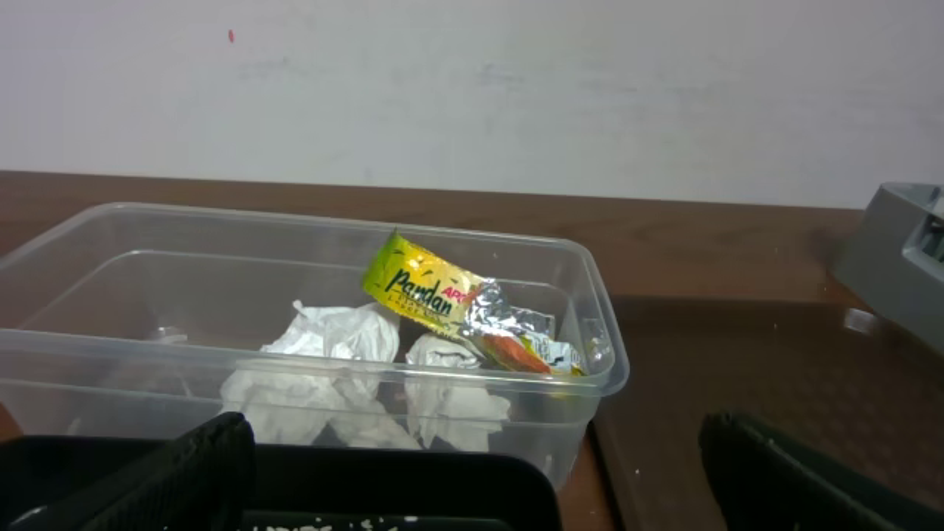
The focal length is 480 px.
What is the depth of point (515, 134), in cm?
59.2
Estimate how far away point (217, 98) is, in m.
0.55
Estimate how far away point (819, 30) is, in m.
0.55
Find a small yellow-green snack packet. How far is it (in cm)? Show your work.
Pixel: (415, 282)
Opposite edges: (374, 260), (466, 310)
Size in the image = √((466 - 374)² + (310 - 260)²) = 105 px
True size ≈ 6.4 cm
Distance from the camera = focal length × true size / size in the image = 480 × 6.4 / 105 = 29.3 cm
